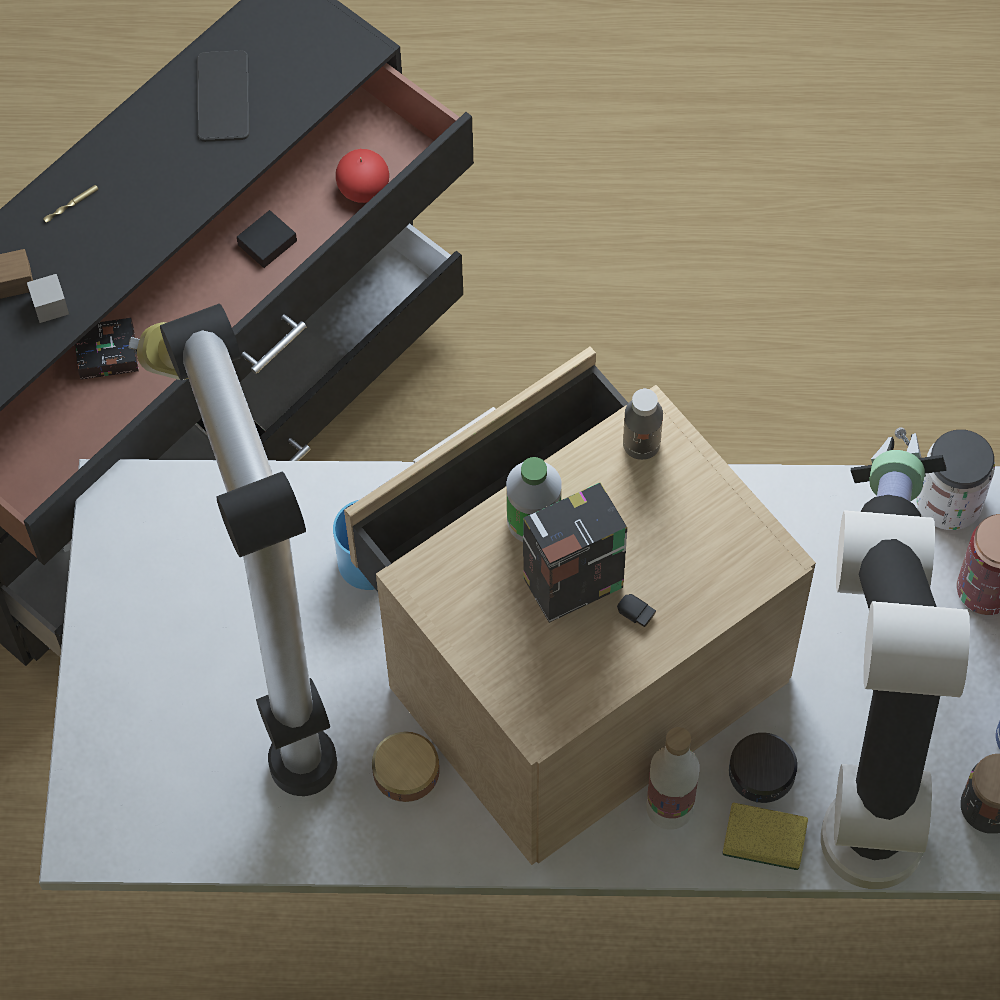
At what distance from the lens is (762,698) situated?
3.511 meters

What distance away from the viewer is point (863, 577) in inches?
127.27

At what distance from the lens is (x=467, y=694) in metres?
3.187

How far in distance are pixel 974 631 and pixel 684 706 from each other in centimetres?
47.2

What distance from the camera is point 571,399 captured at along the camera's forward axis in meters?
3.424

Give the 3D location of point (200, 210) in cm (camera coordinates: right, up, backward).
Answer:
(-41.8, 40.4, -381.0)

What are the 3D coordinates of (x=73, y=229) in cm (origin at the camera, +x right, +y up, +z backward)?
(-59.3, 37.6, -379.8)

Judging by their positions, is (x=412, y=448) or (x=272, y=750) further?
(x=412, y=448)

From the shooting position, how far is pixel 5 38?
479.0cm

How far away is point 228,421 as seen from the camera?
2866mm

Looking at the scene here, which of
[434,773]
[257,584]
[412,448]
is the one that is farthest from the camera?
[412,448]

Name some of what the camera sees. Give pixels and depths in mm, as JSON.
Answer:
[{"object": "box", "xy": [574, 552], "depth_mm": 3063}, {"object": "can", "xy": [405, 766], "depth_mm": 3449}]

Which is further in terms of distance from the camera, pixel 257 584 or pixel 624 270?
pixel 624 270

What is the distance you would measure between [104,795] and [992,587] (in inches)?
45.78

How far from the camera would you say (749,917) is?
405.1 cm

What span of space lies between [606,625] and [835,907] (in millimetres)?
1042

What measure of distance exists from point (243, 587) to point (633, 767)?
593 mm

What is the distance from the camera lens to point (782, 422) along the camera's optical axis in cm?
442.8
